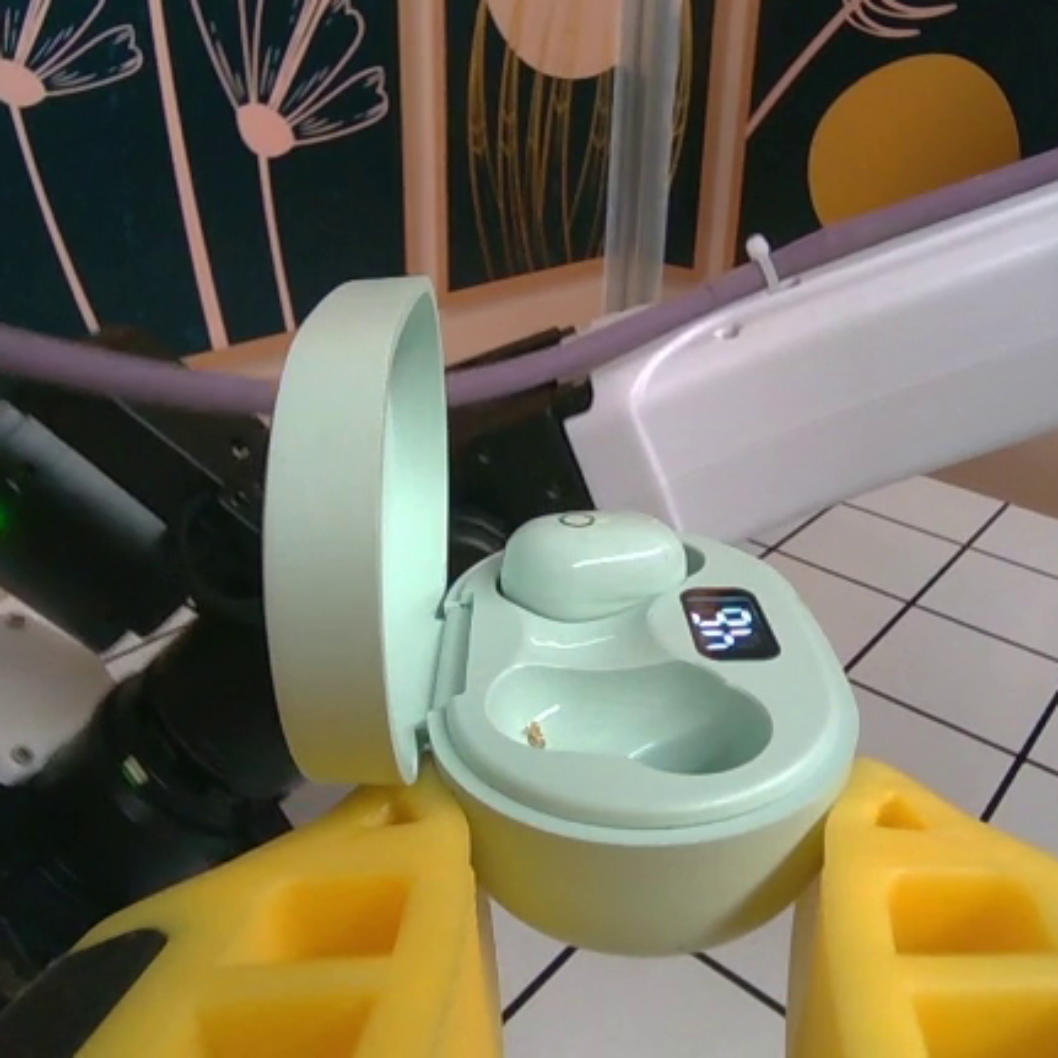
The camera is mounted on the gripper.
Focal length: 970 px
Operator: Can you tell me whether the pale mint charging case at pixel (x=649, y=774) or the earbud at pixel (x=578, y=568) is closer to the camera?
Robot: The pale mint charging case
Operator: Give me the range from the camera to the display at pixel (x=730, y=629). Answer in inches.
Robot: Roughly 3.9 inches
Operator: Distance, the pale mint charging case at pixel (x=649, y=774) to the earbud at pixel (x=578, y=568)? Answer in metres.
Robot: Roughly 0.030 metres
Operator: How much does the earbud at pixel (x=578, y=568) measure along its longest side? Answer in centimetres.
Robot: Roughly 2.1 centimetres
